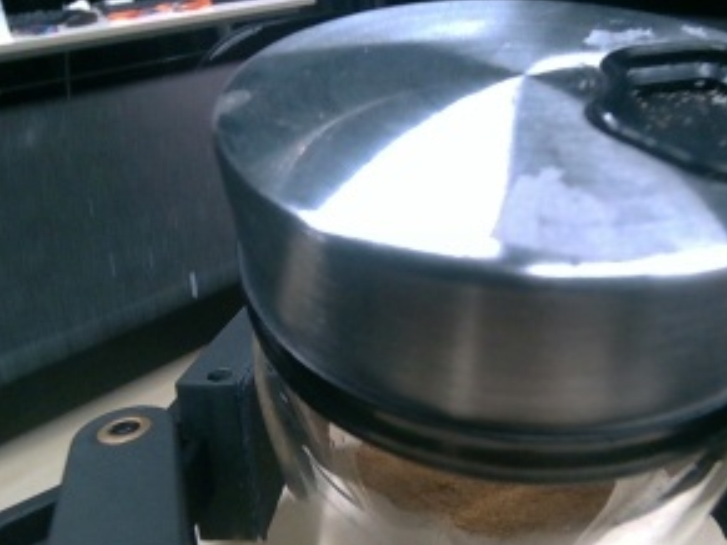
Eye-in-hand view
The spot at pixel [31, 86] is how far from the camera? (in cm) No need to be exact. 164 cm
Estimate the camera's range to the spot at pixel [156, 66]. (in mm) 1755 mm
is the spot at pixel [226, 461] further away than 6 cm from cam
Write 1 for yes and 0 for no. 1
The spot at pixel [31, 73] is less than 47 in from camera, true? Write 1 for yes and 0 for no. 0
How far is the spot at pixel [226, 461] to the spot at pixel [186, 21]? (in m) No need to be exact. 1.72 m
